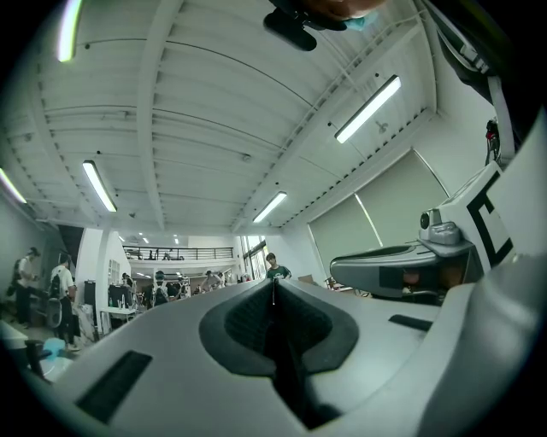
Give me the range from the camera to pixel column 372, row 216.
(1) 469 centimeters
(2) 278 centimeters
2
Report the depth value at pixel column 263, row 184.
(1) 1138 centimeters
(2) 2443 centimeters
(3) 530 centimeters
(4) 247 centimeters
4
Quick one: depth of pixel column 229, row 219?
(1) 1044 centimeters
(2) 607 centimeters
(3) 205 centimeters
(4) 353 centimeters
4
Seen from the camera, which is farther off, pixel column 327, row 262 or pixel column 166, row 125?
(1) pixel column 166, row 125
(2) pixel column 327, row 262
2
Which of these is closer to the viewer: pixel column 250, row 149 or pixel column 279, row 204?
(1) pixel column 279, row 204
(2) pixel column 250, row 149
2
